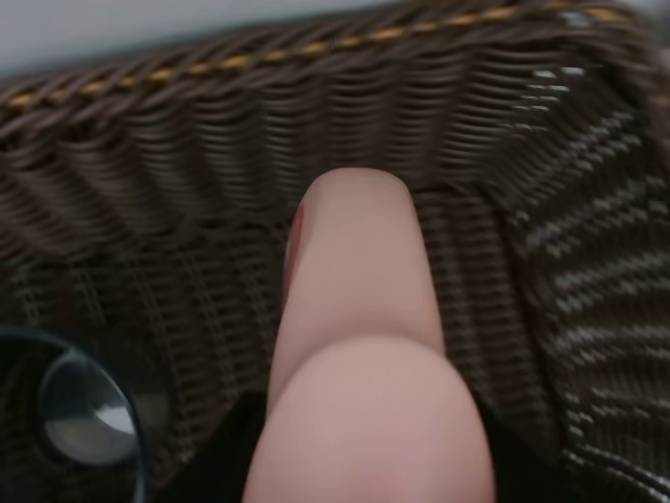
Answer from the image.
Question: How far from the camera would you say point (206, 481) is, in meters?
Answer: Around 0.097 m

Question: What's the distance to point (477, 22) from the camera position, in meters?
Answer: Around 0.212 m

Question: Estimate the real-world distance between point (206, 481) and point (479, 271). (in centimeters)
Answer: Around 21.1 cm

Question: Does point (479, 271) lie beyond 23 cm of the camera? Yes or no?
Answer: Yes

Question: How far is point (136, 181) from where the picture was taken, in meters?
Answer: Around 0.244 m

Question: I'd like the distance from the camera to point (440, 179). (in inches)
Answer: Around 11.2 in

